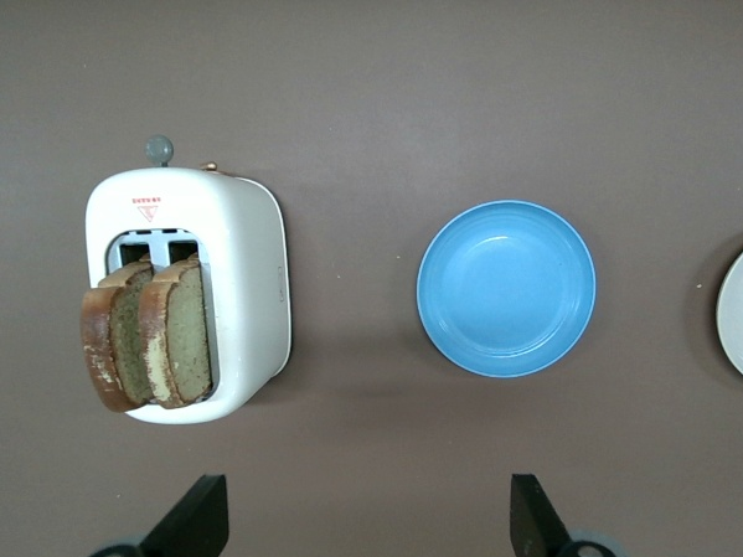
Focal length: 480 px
Image vertical correction to aim the fingers at the blue plate at <505, 285>: Up.
Vertical direction from the gripper's centerline to the bread slice at <108, 319> in wrist view: Up.
the blue plate at <505, 285> along-axis offset from the fingertips: 39.2 centimetres.
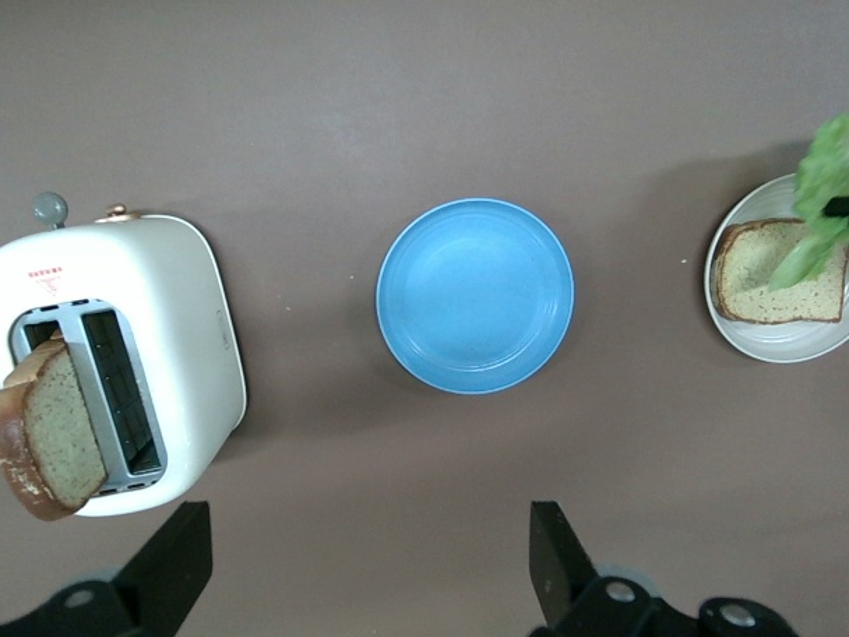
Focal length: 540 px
Image vertical correction to aim the fingers at the toaster at <127, 284>: Up.
Vertical direction from the gripper's centerline to the blue plate at <475, 281> in wrist view: Up.
the blue plate at <475, 281> along-axis offset from the fingertips: 39.6 centimetres.
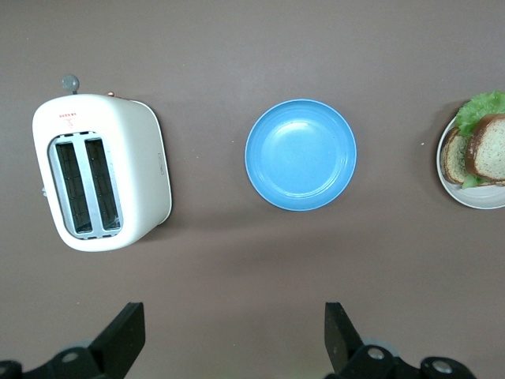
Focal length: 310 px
Image vertical correction to aim the fingers at the blue plate at <301, 146>: Up.
Vertical direction from the gripper's centerline to the toaster at <102, 159> in wrist view: Up.
the toaster at <102, 159> along-axis offset from the fingertips: 28.2 centimetres.
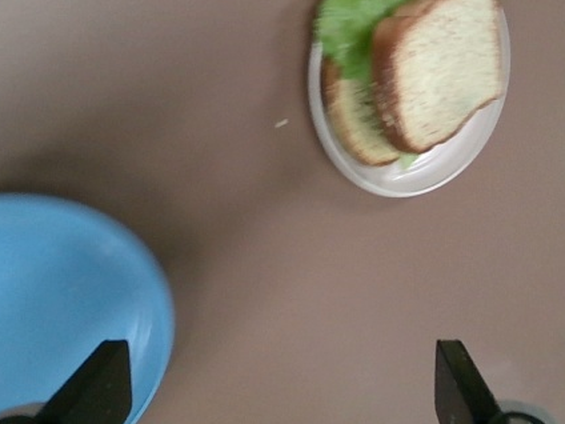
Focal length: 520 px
Image vertical correction to aim the fingers at the bread slice at <436, 50>: Up.
the bread slice at <436, 50> along-axis offset from the fingertips: 21.5 centimetres.
